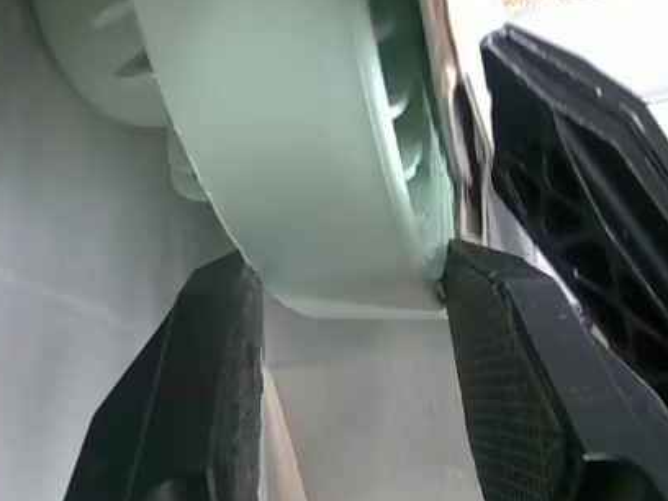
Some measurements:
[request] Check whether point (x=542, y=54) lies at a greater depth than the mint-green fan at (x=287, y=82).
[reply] Yes
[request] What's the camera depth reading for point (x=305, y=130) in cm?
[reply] 6.8 cm
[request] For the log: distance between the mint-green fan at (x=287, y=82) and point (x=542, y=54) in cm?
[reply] 8.2 cm
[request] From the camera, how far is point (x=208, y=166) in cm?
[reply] 7.3 cm
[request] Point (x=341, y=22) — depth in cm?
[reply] 6.2 cm
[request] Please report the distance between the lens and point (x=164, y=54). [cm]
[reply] 6.6 cm
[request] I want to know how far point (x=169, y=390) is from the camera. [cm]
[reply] 6.6 cm
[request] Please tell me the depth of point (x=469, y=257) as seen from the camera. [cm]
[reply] 8.4 cm
